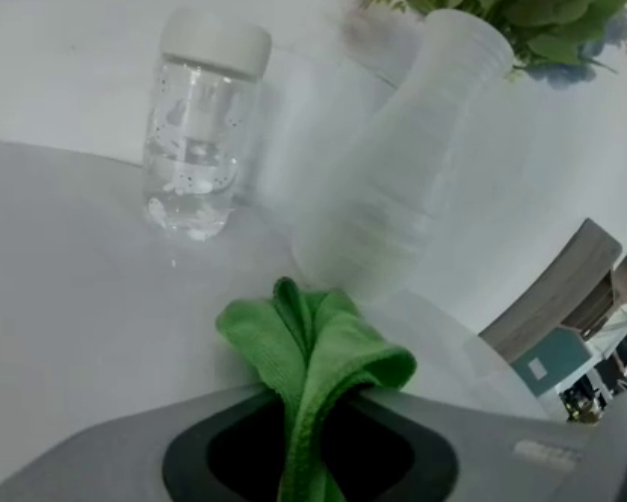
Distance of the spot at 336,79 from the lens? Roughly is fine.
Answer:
8 inches
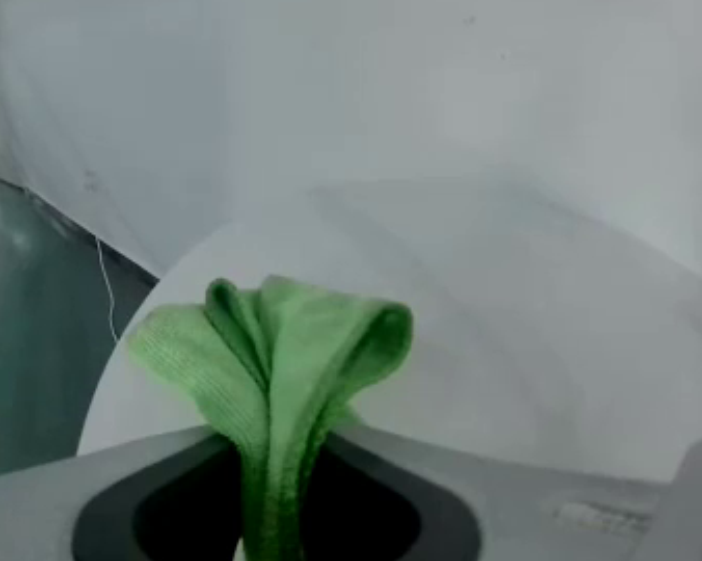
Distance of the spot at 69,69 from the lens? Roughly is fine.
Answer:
27 inches
